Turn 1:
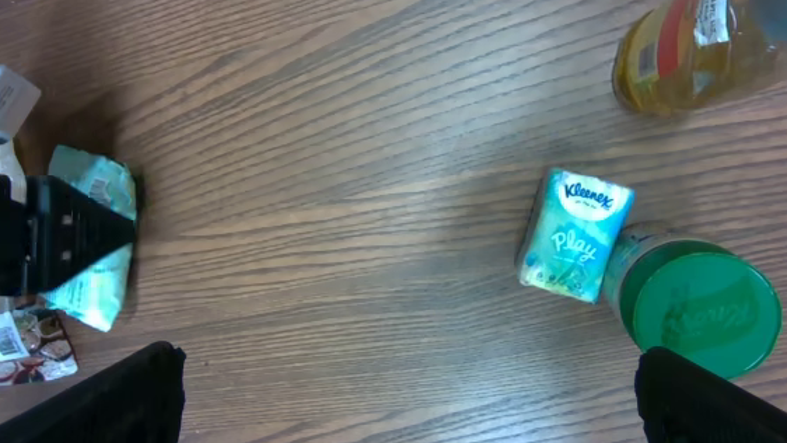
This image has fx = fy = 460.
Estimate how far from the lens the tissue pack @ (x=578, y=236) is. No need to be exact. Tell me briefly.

27 centimeters.

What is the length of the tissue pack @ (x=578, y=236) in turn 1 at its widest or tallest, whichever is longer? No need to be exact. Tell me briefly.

About 7 centimeters.

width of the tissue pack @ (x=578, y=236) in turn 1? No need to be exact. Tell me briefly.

I'd estimate 5 centimeters.

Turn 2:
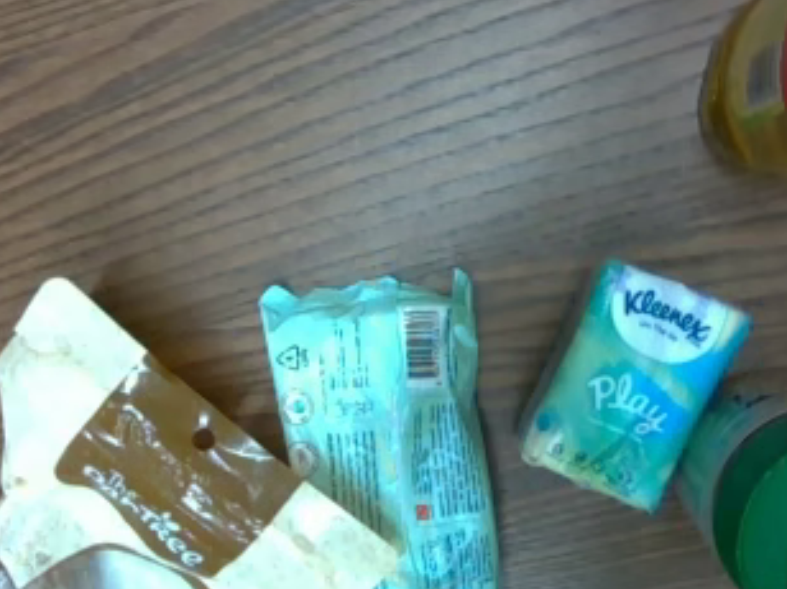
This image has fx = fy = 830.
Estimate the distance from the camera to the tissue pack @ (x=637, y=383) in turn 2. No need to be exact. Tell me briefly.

It's 27 centimeters away.

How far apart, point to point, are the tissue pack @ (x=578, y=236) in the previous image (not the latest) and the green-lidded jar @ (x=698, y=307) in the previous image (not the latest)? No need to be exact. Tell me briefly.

I'd say 7 centimeters.

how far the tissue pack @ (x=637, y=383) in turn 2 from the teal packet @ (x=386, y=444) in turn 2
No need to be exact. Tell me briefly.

Roughly 9 centimeters in a straight line.

